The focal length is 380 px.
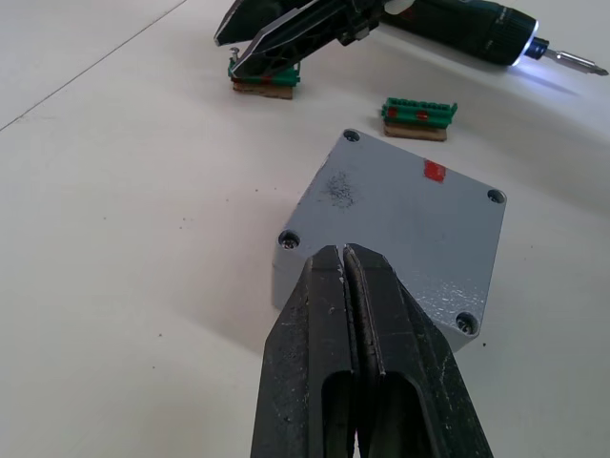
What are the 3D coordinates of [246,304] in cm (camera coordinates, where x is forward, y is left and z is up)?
(17.3, 2.8, -3.5)

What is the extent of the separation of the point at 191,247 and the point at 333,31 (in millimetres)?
146

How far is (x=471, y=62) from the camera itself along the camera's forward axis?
12.28 inches

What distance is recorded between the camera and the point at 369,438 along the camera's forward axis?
2.51 inches

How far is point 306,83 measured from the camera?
0.886 feet

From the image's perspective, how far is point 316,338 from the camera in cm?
6.2

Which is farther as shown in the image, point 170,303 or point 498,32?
point 498,32

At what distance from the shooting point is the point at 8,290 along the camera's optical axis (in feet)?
0.546

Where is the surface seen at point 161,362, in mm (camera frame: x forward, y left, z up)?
(156, 61, -56)

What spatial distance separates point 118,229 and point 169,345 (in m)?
0.068

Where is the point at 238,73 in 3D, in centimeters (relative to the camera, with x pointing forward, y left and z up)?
(22.6, 4.1, 9.4)

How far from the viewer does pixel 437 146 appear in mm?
251

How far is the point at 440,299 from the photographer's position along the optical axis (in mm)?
126

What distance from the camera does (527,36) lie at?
284 mm

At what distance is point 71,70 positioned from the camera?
254 millimetres

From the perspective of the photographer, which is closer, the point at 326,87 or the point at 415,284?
the point at 415,284

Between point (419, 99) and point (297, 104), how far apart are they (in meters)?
0.092

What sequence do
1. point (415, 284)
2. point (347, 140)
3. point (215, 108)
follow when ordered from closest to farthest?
1. point (415, 284)
2. point (347, 140)
3. point (215, 108)

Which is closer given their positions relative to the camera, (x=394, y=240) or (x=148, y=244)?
(x=394, y=240)

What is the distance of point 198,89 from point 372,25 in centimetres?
12.1

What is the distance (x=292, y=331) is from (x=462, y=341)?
0.082 metres

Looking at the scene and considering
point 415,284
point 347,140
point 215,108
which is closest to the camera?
point 415,284

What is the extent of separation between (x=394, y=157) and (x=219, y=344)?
111 mm
